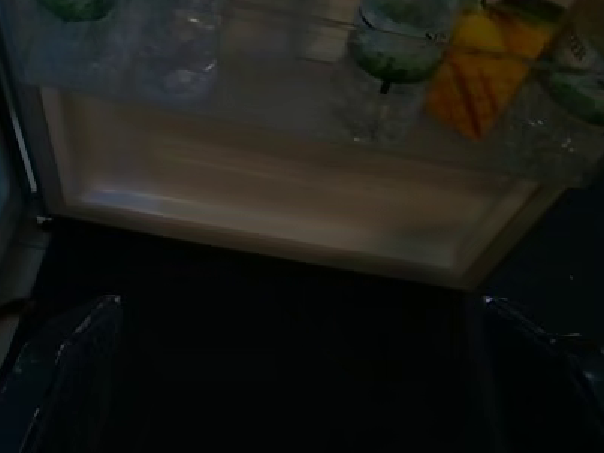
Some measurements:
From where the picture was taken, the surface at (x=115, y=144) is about 0.58 metres away.
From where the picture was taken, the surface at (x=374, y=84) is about 0.42 metres away.
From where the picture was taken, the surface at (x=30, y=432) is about 0.07 metres away.
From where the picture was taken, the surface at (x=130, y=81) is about 0.40 metres away.
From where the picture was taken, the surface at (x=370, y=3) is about 0.38 metres away.
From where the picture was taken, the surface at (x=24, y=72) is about 0.40 metres away.
